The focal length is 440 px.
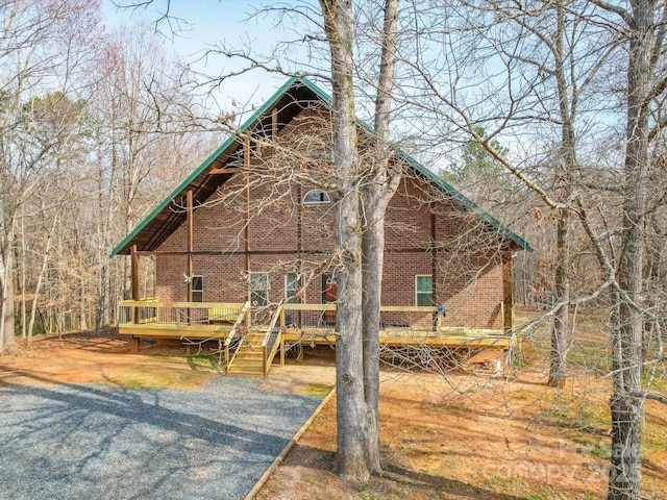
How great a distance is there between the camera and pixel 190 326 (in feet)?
45.1

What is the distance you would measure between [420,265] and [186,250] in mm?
8417

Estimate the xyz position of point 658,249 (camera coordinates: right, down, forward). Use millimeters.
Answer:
(4268, -7, 5762)

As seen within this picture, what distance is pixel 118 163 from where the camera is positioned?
72.1ft

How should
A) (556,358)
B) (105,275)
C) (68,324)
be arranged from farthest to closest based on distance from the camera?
(68,324) → (105,275) → (556,358)

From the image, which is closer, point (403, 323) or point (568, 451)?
point (568, 451)

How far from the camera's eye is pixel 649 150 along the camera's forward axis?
16.5 ft

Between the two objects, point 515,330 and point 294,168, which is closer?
point 515,330

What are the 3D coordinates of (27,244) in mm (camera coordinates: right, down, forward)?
(-17134, -321, 24547)

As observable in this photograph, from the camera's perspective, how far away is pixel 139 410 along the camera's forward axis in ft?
29.0

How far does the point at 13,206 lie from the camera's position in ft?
52.9

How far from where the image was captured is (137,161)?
2184 cm

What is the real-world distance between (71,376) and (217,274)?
556cm

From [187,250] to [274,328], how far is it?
4380 millimetres

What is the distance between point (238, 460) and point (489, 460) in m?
3.94

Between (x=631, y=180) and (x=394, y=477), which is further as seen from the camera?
(x=394, y=477)

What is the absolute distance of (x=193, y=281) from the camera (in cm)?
1587

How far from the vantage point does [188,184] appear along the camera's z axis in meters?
13.4

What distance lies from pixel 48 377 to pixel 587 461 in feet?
40.8

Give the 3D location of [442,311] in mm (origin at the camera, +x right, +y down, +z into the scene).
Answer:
(2899, 1651, 11664)

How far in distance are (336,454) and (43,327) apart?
85.5 feet

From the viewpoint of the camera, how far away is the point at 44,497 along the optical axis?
5.57m

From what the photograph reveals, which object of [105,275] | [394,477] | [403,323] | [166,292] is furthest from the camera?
[105,275]
